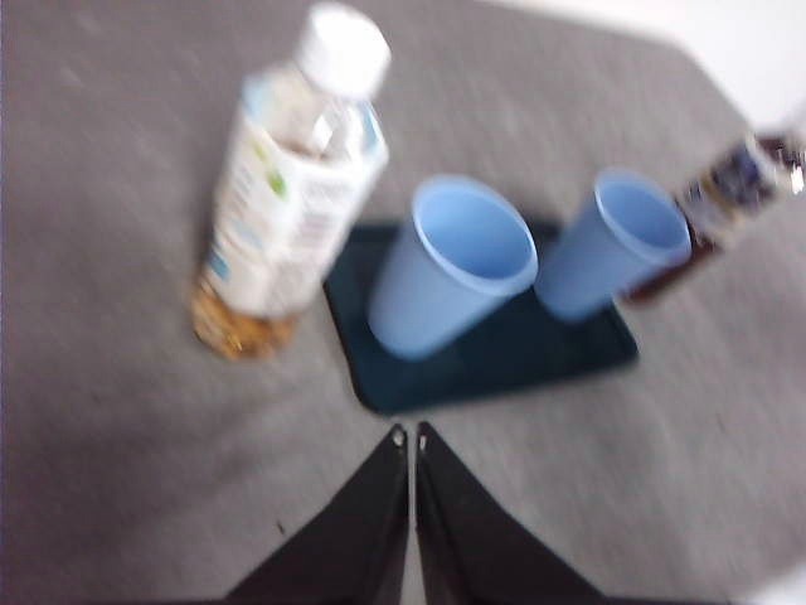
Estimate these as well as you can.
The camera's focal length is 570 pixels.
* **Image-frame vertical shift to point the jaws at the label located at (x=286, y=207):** up
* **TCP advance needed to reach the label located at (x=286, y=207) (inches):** 5.6
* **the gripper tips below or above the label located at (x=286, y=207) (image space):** below
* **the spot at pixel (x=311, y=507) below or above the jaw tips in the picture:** below
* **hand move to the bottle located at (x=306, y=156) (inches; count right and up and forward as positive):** [-1.7, +1.8, +5.2]
